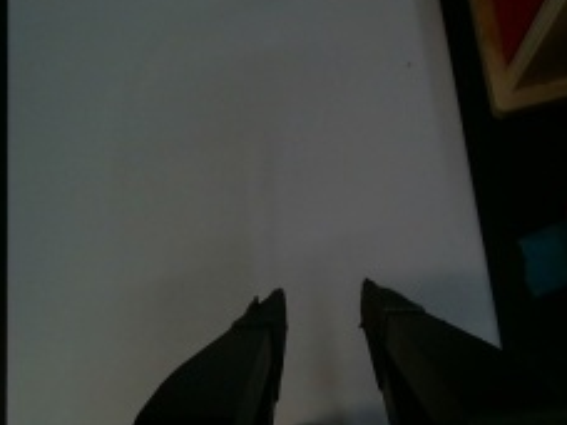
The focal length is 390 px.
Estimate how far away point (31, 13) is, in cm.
26.9
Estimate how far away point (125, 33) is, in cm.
25.8
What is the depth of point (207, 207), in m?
0.236
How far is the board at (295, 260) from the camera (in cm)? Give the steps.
True span: about 29.1 cm
Edges: (8, 260), (483, 260)
Span in pixels = 483 - 8 = 475 px
Distance from the camera = focal length * true span / span in pixels = 390 * 29.1 / 475 = 23.9 cm
